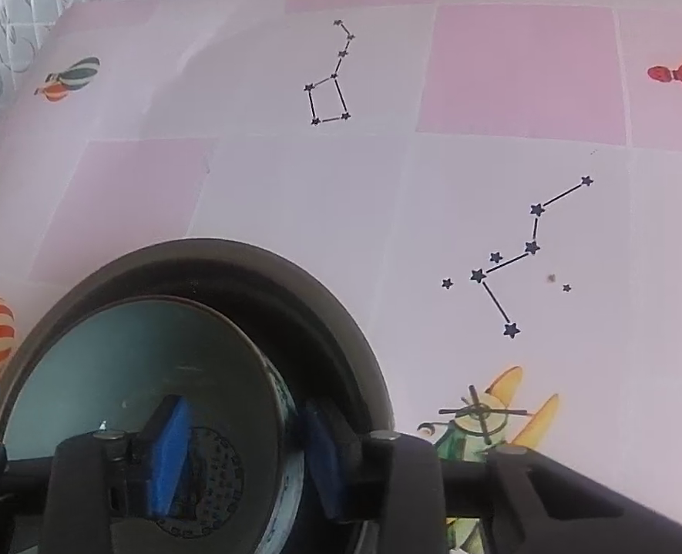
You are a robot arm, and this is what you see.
The distance from the camera to point (279,49) is 31.9cm.
Looking through the camera, point (369,283) is about 23.6cm away.
The distance separating point (349,411) and point (279,49) is roughly 23.5cm.
From the camera, point (375,293) is more distant than point (349,411) by 7.1cm.
Point (228,523) is at a depth of 18.4cm.
